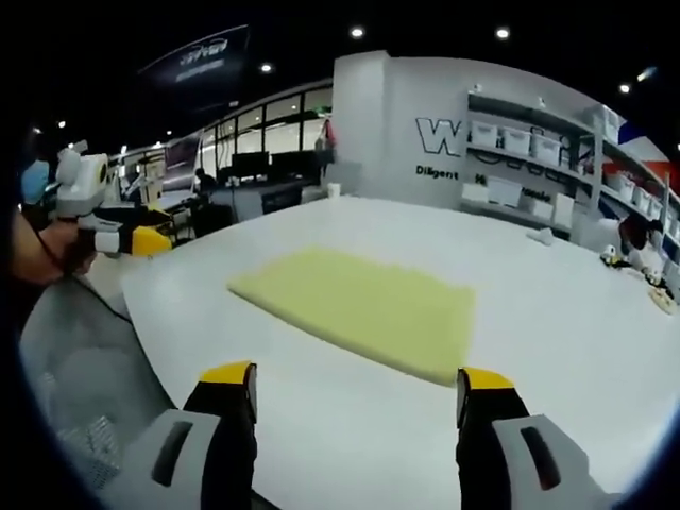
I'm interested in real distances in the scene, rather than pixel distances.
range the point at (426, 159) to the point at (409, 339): 8.8 feet
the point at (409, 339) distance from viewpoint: 0.8 feet
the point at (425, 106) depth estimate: 7.0 feet
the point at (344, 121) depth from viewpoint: 7.9 feet
